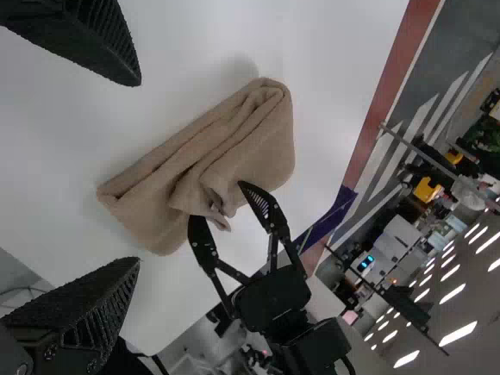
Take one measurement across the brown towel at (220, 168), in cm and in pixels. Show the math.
Physical size ≈ 22.8 cm
Endpoints: (130, 231), (292, 119)
Size in the image = √((292 - 130)² + (231 - 119)²) = 197 px
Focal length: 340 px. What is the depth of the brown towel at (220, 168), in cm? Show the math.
Distance from the camera = focal length · physical size / size in the image = 340 · 22.8 / 197 = 39.4 cm
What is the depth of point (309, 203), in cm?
82.0
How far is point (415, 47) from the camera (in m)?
3.00
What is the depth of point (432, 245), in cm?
961.3
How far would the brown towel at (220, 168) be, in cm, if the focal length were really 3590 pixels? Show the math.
Distance from the camera = focal length · physical size / size in the image = 3590 · 22.8 / 197 = 415.5 cm
